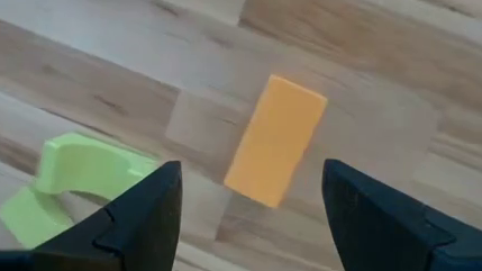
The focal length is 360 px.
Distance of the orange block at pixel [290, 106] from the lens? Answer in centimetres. 17.5 cm.
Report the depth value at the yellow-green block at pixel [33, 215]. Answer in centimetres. 22.1 cm.
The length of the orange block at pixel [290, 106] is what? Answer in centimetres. 5.9 cm.
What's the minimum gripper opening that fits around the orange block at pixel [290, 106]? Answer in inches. 1.2 in.
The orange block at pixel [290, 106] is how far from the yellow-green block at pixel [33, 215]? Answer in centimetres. 16.9 cm.
